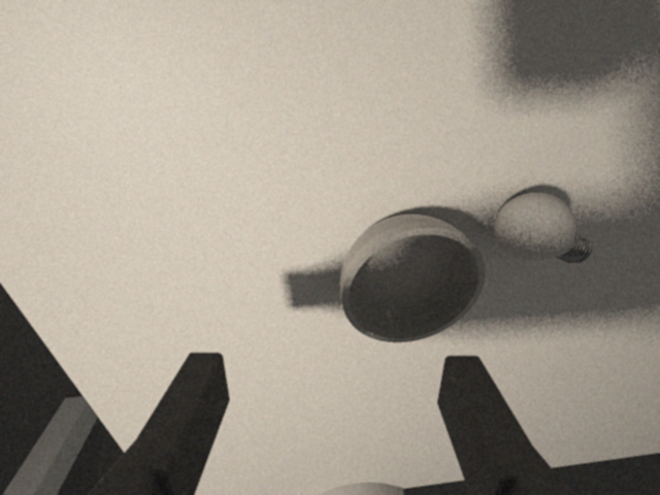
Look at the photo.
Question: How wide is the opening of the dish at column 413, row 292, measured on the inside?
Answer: 5.2 cm

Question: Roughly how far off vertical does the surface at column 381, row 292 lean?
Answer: 90°

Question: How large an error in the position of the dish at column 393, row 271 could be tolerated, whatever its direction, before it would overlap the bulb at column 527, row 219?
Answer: 1.1 cm

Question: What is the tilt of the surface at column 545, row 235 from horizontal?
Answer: 26°

